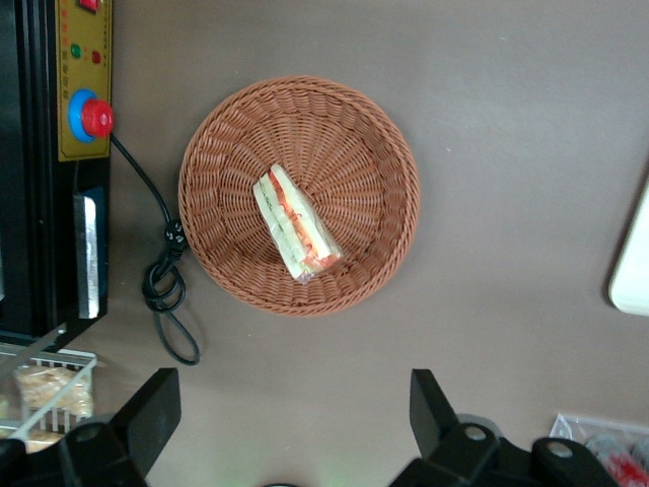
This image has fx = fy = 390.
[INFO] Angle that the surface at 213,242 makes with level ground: 59 deg
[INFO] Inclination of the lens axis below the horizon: 74 deg
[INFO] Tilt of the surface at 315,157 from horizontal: 6 deg
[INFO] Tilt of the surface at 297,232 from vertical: 46 deg
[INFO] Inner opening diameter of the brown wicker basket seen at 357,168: 10.7 inches
